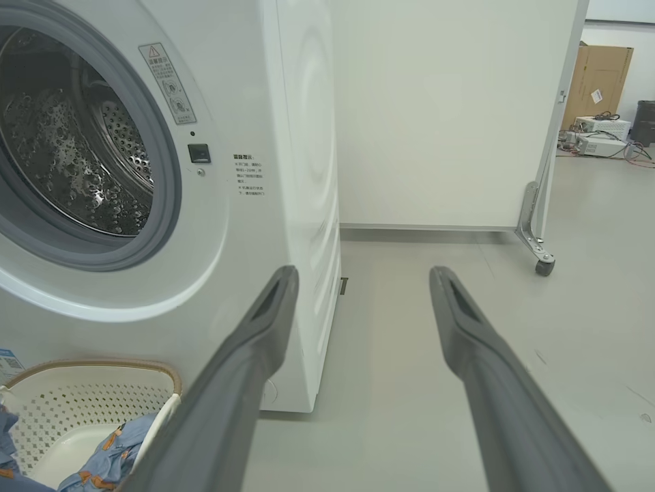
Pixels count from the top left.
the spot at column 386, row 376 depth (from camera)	64.1cm.
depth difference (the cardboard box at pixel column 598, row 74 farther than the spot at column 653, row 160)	46.4cm.
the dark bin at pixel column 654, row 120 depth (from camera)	221.2cm.
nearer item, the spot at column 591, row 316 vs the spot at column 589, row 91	The spot at column 591, row 316.
